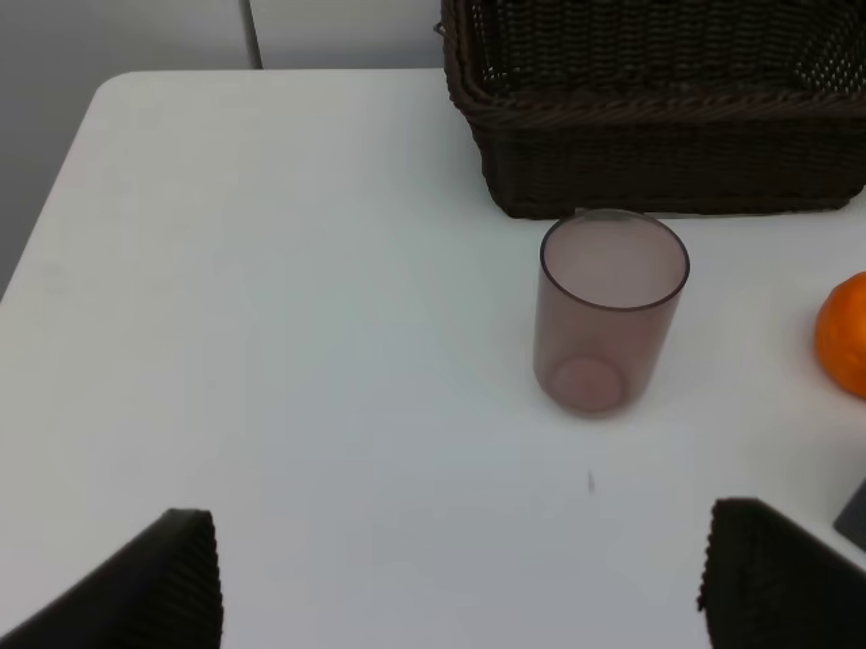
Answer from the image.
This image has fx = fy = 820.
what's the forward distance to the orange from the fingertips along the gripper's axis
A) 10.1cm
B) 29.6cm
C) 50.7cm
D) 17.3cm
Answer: B) 29.6cm
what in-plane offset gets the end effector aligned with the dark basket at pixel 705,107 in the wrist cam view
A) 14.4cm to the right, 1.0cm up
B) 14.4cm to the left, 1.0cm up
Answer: A) 14.4cm to the right, 1.0cm up
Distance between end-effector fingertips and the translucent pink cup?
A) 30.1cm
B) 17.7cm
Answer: A) 30.1cm
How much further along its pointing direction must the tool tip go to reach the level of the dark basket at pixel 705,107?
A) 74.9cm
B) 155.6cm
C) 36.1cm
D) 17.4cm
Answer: C) 36.1cm
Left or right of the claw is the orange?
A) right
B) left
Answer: A) right
